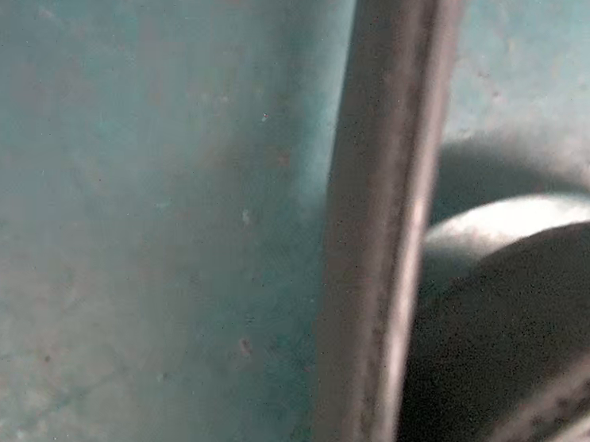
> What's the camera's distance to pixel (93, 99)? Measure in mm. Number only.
92
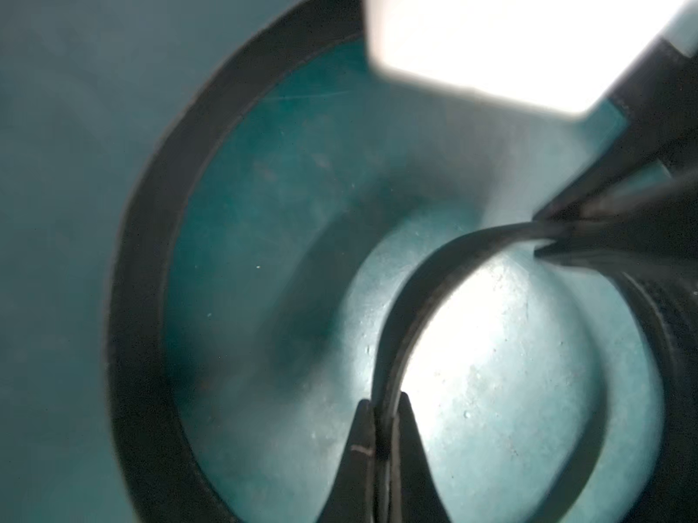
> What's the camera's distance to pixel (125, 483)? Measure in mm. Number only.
127
